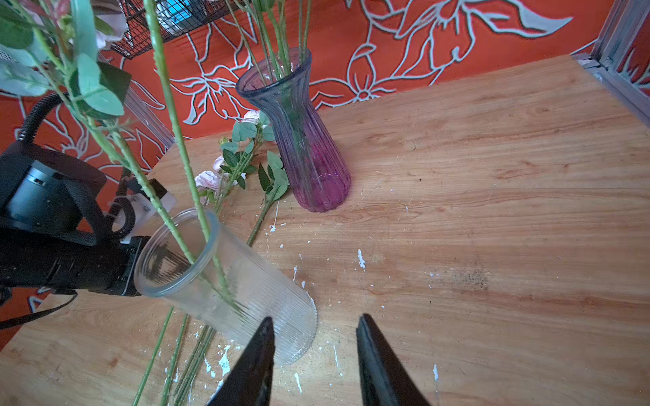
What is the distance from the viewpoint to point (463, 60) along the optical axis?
1.646 ft

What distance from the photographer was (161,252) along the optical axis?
0.181 m

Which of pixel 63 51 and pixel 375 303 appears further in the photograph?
pixel 375 303

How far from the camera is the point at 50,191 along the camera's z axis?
20.5cm

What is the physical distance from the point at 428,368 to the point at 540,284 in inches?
5.76

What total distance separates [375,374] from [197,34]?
2.467ft

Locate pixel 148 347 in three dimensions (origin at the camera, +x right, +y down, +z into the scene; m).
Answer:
(-0.263, 0.222, 0.355)

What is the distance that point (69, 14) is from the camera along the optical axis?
0.444 feet

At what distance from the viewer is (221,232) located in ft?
0.553

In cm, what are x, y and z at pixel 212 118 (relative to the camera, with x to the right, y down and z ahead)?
(-35.5, -24.5, 77.0)

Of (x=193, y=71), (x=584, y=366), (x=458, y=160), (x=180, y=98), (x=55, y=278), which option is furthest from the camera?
(x=180, y=98)

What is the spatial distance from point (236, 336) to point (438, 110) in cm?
50.3

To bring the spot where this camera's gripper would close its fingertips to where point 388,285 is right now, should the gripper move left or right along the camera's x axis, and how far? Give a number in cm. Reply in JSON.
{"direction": "right", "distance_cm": 9.3}

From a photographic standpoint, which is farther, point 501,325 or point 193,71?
point 193,71

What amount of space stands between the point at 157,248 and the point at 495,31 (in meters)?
0.659

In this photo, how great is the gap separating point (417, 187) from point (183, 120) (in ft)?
2.630

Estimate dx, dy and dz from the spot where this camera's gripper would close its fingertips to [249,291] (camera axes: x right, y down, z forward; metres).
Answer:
(-0.057, 0.025, 0.099)

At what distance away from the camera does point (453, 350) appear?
0.233m

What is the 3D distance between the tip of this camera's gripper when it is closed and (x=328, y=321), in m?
0.221

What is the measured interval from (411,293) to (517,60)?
20.88 inches

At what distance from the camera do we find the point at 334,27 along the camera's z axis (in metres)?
0.510

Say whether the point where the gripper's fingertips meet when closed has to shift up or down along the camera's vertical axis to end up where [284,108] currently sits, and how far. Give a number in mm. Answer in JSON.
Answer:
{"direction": "up", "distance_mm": 150}

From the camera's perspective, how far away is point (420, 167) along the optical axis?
15.46 inches

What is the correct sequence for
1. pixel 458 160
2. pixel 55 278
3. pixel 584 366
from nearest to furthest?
pixel 584 366, pixel 55 278, pixel 458 160

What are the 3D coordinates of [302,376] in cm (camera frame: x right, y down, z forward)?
(-1.7, 19.6, 26.4)

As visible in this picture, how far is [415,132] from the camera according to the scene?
0.450 m

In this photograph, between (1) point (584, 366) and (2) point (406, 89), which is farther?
(2) point (406, 89)
